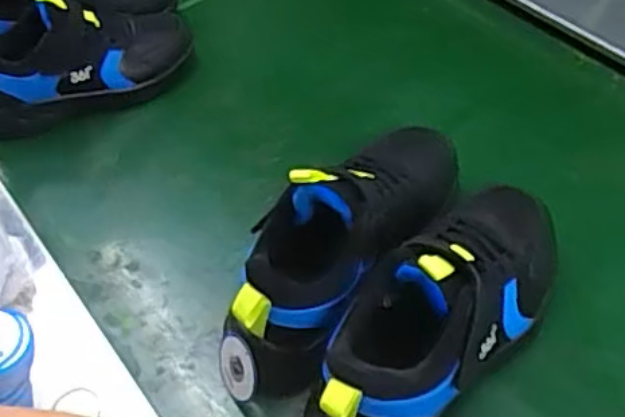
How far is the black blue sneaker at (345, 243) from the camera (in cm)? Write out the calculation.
Edge pixels: (434, 129), (228, 395)
True size parallel to the image plane ~ 26.3 cm
Size in pixels = sqrt((434 - 228)**2 + (395 - 129)**2) = 336 px
Focal length ~ 760 px
Depth = focal length * true size / size in pixels = 760 * 26.3 / 336 = 59.5 cm
